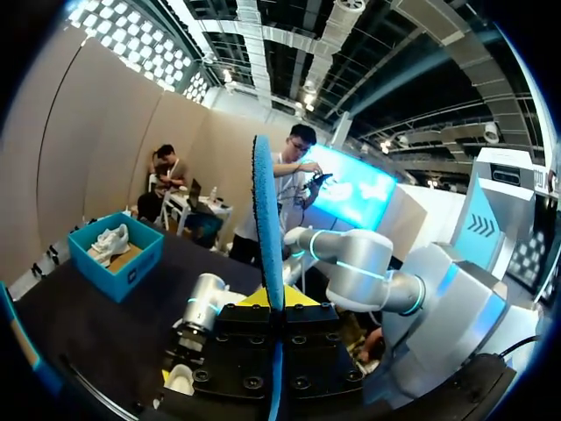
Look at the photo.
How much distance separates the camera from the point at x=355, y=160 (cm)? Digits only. 174
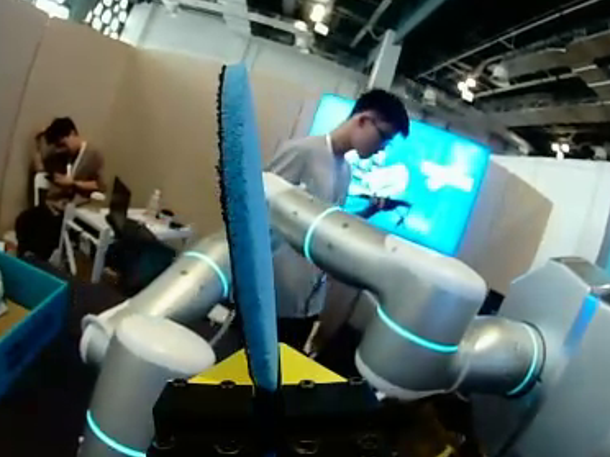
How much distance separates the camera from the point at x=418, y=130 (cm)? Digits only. 181
